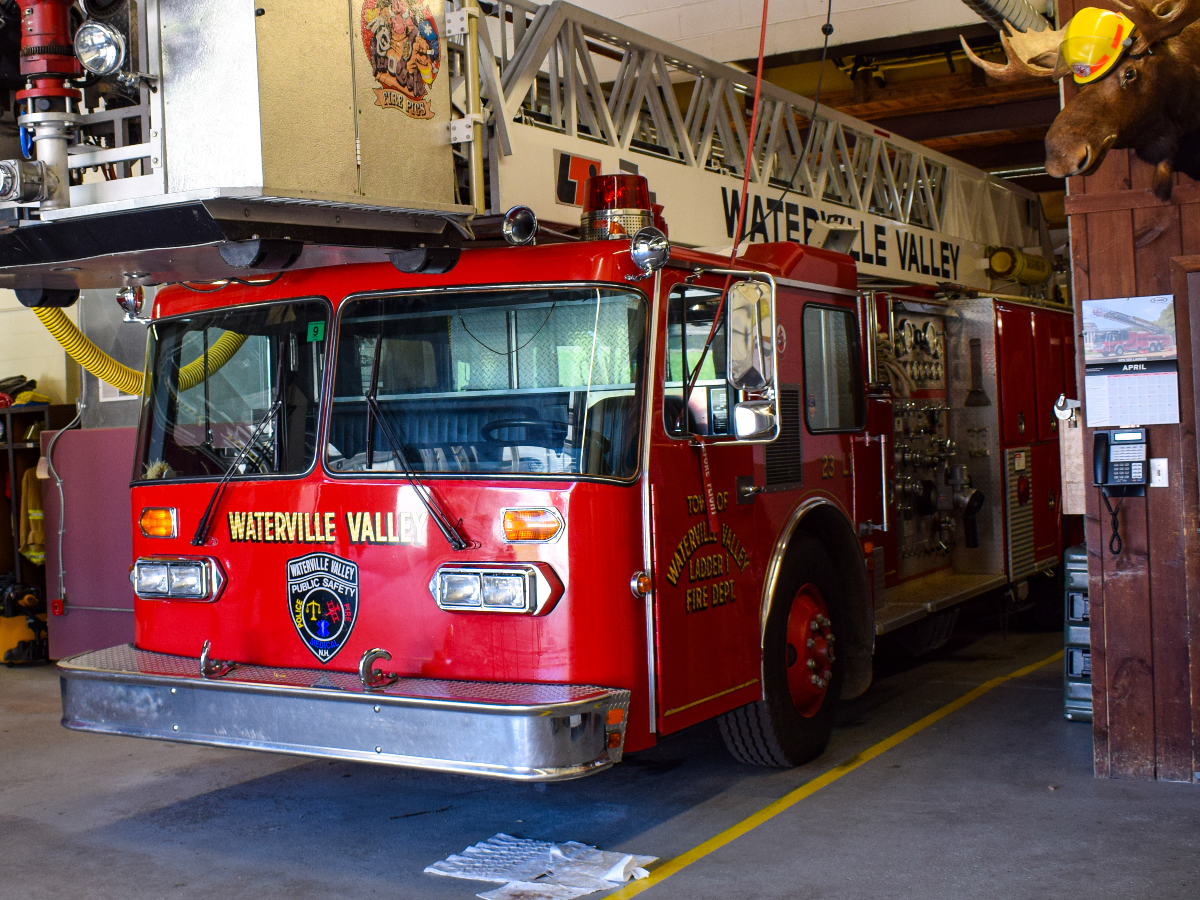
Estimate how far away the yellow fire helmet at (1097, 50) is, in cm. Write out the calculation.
Edge pixels: (1120, 13), (1076, 82)
True span across the line of sight ≈ 32.8 cm
Span in pixels = √((1120 - 1076)² + (82 - 13)²) = 82 px
Focal length ≈ 1460 px
Depth = focal length × true span / span in pixels = 1460 × 32.8 / 82 = 584.0 cm
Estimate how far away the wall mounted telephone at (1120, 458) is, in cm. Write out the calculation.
Edge pixels: (1120, 429), (1120, 496)
True span across the line of sight ≈ 29.4 cm
Span in pixels = 496 - 429 = 67 px
Depth = focal length × true span / span in pixels = 1460 × 29.4 / 67 = 640.7 cm
